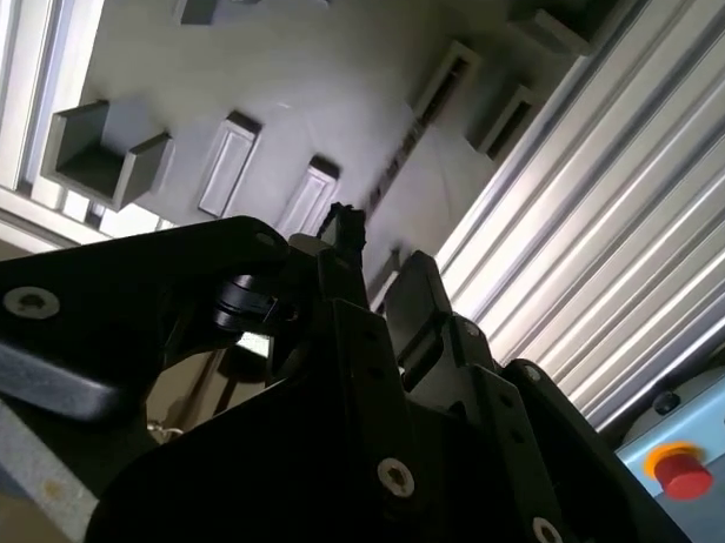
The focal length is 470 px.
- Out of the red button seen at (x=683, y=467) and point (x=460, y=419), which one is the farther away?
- the red button seen at (x=683, y=467)
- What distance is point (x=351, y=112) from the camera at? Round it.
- 23 cm
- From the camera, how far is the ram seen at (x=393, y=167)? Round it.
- 25 cm
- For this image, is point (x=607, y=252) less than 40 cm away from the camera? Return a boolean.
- true
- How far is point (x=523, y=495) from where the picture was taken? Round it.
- 7 cm
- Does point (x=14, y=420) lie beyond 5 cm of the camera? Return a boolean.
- true
